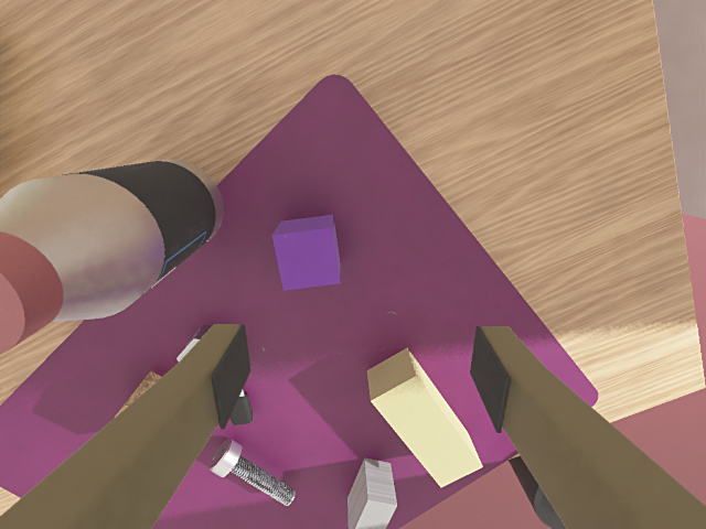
The bolt at pixel x=249, y=472 has a depth from the camera of 25.6 centimeters.
In camera coordinates, the bottle at pixel x=97, y=240 has a depth of 10.8 centimeters.
From the lens, point x=8, y=463 is about 26.3 centimeters away.
As the crow flies, the bottle at pixel x=97, y=240 to the block at pixel x=421, y=418 is 19.9 centimeters.
The range from the camera to the cube at pixel x=307, y=252 is 18.3 centimeters.
